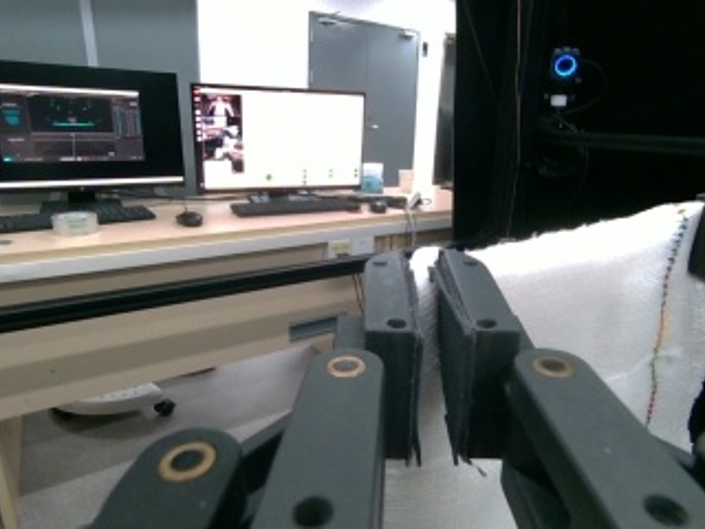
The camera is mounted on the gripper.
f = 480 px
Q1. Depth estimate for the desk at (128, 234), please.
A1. 129.3 cm

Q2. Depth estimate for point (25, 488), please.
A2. 142.2 cm

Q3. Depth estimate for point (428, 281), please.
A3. 10.7 cm

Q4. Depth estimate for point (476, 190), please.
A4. 141.5 cm

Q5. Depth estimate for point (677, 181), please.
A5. 112.7 cm

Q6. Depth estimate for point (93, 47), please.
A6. 159.9 cm

